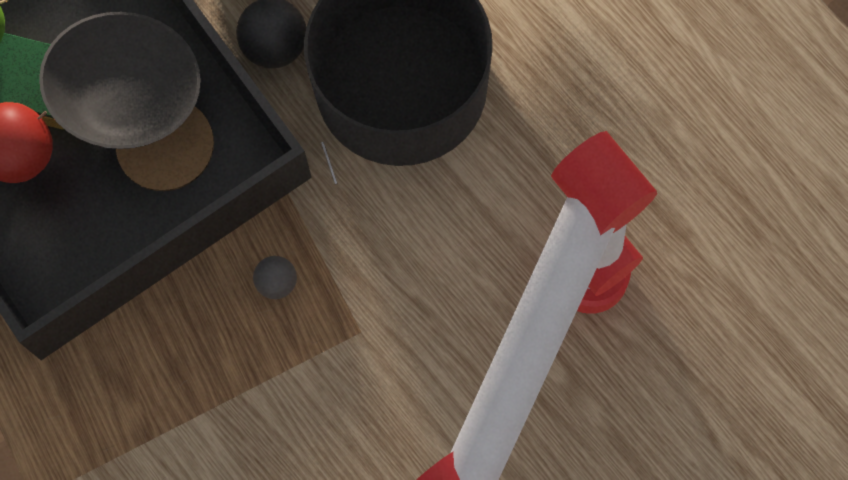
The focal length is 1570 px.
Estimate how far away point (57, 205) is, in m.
1.472
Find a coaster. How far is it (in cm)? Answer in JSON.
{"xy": [171, 156], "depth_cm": 147.9}
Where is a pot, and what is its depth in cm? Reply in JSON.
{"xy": [399, 74], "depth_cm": 150.2}
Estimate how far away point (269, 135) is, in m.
1.488
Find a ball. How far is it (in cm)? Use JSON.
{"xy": [275, 277], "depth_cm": 141.1}
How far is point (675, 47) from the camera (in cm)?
151.0
